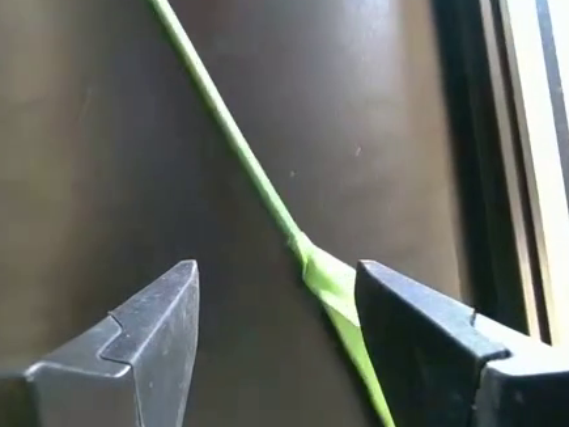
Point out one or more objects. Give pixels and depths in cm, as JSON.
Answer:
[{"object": "stem", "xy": [257, 173], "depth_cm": 17.8}]

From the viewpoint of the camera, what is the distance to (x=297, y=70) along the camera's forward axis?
0.19m

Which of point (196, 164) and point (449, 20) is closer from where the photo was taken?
point (196, 164)

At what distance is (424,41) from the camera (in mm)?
225

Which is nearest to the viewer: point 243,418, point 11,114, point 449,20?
point 11,114

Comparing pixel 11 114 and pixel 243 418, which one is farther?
pixel 243 418

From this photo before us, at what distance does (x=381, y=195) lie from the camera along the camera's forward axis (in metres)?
0.20

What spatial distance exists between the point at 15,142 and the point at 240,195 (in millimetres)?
86

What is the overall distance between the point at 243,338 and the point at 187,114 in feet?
0.30

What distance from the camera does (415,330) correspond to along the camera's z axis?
79 mm

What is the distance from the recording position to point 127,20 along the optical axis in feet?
0.54

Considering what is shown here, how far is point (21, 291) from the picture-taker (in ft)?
0.46

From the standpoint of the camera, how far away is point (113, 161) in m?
0.16

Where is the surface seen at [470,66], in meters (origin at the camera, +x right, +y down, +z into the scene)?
(0.097, -0.078, 0.232)

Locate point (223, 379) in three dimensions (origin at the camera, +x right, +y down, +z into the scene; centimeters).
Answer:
(-2.4, 6.4, 16.4)

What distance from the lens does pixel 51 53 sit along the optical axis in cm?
15.2

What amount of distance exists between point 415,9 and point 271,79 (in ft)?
0.31

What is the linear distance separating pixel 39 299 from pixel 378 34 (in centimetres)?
19.1
